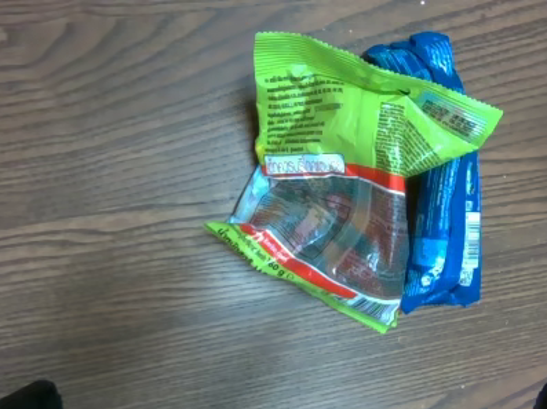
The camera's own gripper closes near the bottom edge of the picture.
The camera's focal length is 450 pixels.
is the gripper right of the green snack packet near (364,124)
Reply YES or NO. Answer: NO
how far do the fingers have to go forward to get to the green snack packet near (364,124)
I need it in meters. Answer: 0.181 m
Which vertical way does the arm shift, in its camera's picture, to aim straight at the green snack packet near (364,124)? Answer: up
